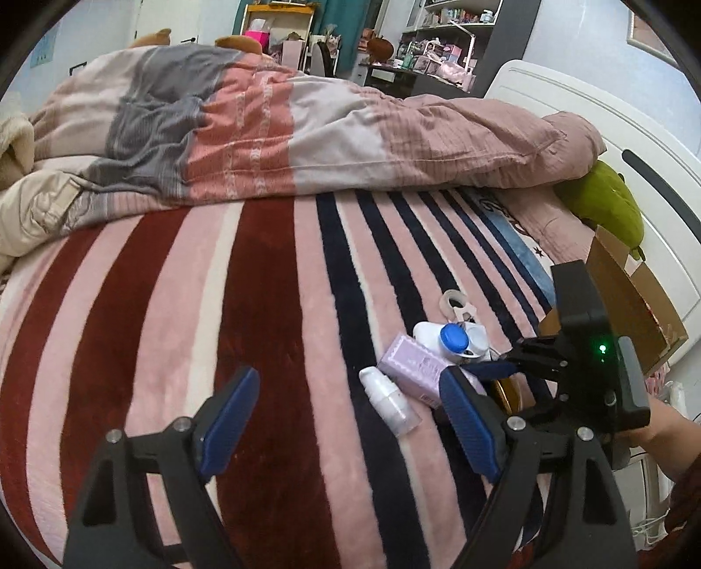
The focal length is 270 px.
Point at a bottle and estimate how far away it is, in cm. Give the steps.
Position in the image: (390, 407)
Edge pixels: (374, 409), (400, 390)
Apparent span = sqrt((400 - 374)^2 + (409 - 390)^2) = 32 px
Physical span: about 2.4 cm
Distance = focal length * physical span / apparent span = 270 * 2.4 / 32 = 20.2 cm
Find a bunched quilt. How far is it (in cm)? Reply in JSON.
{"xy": [263, 131], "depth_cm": 32.4}
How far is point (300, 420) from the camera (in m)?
0.179
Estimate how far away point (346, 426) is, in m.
0.184
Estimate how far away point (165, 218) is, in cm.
28.6
